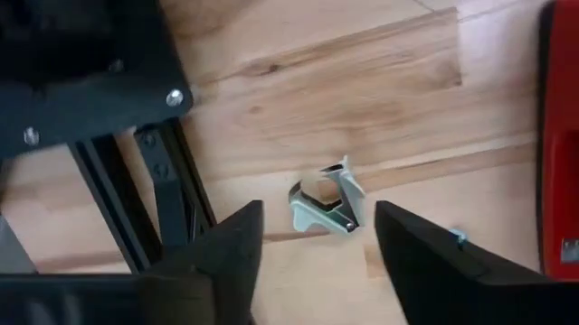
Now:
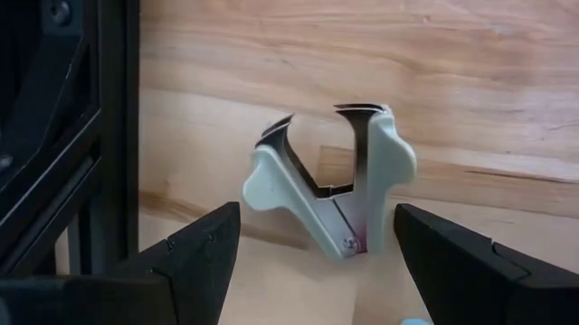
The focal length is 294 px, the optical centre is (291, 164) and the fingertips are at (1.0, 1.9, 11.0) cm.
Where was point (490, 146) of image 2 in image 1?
[400, 155]
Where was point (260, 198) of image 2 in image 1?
[301, 223]
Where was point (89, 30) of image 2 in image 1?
[178, 173]
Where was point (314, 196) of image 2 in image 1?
[325, 212]
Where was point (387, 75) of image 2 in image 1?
[339, 137]
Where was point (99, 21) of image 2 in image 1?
[179, 165]
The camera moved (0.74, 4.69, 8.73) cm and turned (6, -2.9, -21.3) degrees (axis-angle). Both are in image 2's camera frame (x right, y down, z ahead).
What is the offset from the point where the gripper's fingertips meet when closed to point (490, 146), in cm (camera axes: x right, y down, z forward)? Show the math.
In image 1: (400, 155)
Lens distortion: small
Without the rotation = (400, 155) rotated by (-6, 2.9, 21.3) degrees = (408, 230)
Shift in y = 230 − 146 = 84 px
Pixels from centre = 230 − 164 = 66 px
Depth = (focal length × move down − pixels from centre × move ahead) / shift = (294 × 4.69 − 66 × 8.73) / 84 = (1378.86 − 576.18) / 84 = 802.68 / 84 = 9.6 cm
Right of the camera = (x − centre x) × depth / focal length = (490 − 291) × 9.6 / 294 = 6.5 cm
Down from the camera = (y − centre y) × depth / focal length = (146 − 164) × 9.6 / 294 = -0.6 cm
Offset = (right, down, depth) − fingertips = (6.5, -0.6, 9.6) − (1.0, 1.9, 11.0) = (5.5, -2.5, -1.4) cm
Is that point where the fingertips would close? no
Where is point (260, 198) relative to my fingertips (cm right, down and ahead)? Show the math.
In image 1: (301, 223)
Lens distortion: small
Without the rotation = (301, 223) rotated by (-6, 2.9, 21.3) degrees = (288, 258)
Shift in y = 258 − 198 = 60 px
Pixels from centre = 258 − 164 = 94 px
Depth = (focal length × move down − pixels from centre × move ahead) / shift = (294 × 4.69 − 94 × 8.73) / 60 = (1378.86 − 820.62) / 60 = 558.24 / 60 = 9.3 cm
Right of the camera = (x − centre x) × depth / focal length = (260 − 291) × 9.3 / 294 = -1.0 cm
Down from the camera = (y − centre y) × depth / focal length = (198 − 164) × 9.3 / 294 = 1.1 cm
Offset = (right, down, depth) − fingertips = (-1.0, 1.1, 9.3) − (1.0, 1.9, 11.0) = (-2.0, -0.8, -1.7) cm
Is that point where the fingertips would close? maybe
